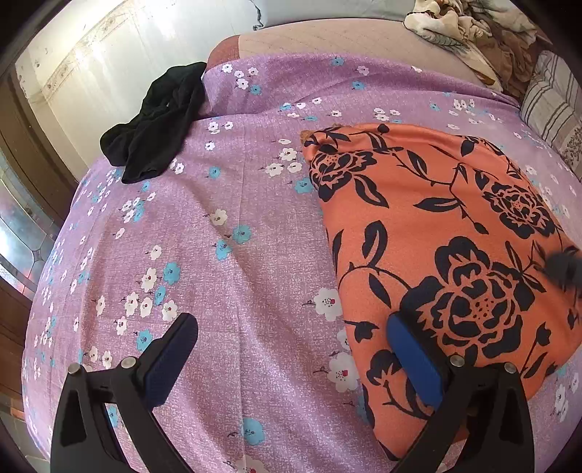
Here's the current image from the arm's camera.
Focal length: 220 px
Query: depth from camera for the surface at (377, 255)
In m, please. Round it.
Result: 0.12 m, roughly.
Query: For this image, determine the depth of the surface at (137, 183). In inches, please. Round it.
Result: It's about 13 in away.
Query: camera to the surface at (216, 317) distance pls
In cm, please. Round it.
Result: About 17 cm from the camera.
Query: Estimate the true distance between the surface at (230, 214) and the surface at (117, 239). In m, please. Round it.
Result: Around 0.19 m.
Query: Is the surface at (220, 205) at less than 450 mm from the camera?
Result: yes
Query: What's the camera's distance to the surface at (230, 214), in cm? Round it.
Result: Close to 23 cm.
